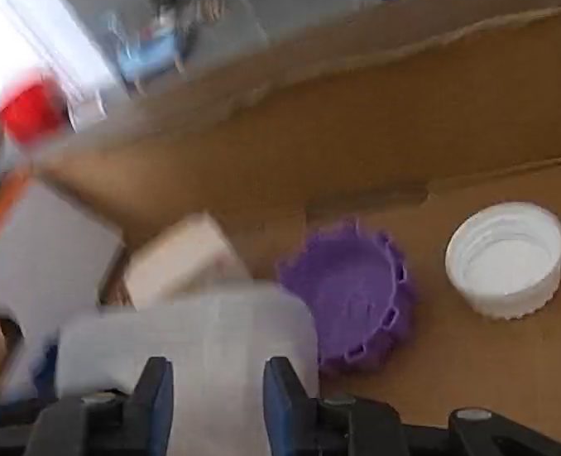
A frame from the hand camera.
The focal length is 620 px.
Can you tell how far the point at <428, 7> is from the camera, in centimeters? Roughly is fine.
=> About 39 cm.
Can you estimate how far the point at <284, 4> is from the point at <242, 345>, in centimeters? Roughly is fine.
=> About 293 cm.
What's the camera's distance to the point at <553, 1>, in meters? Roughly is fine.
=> About 0.33 m.
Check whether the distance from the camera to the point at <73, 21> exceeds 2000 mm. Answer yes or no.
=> Yes.
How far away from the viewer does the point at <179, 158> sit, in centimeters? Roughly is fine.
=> About 28 cm.
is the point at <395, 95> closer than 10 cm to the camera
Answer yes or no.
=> No.
